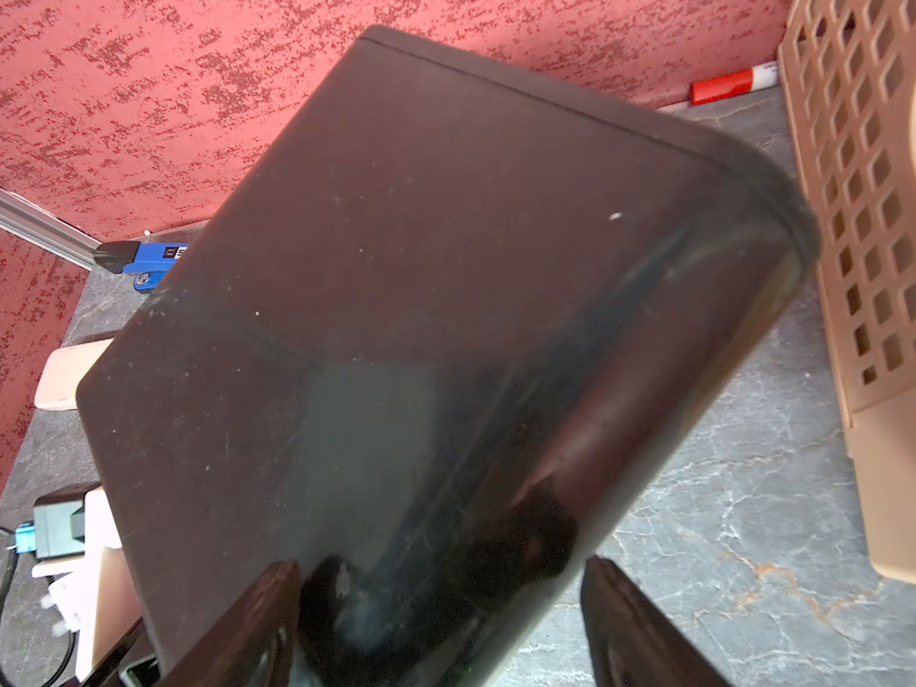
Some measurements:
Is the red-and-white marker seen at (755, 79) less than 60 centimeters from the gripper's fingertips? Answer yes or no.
yes
